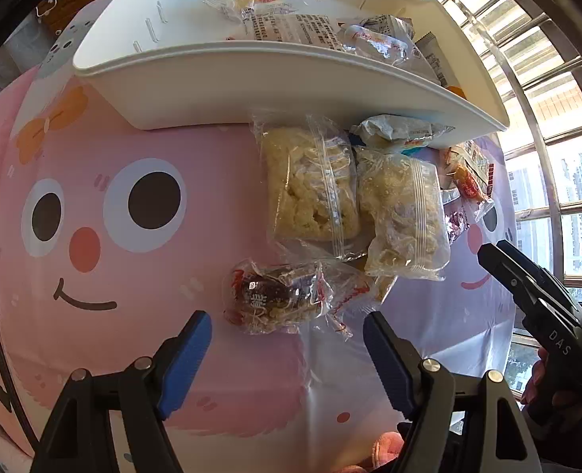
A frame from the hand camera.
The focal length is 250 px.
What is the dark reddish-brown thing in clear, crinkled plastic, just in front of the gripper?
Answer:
A wrapped snack
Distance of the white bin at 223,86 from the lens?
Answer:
~11.4 cm.
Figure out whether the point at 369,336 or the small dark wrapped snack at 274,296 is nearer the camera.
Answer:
The point at 369,336.
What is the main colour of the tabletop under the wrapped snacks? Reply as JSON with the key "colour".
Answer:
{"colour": "pink"}
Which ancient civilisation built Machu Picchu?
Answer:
The Inca
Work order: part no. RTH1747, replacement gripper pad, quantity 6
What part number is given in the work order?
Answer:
RTH1747
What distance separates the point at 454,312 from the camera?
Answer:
~20.0 cm.
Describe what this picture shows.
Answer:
A black gripper reaches over a pink table with cartoon faces on it, where several wrapped snacks lie beside a white bin holding more packets.
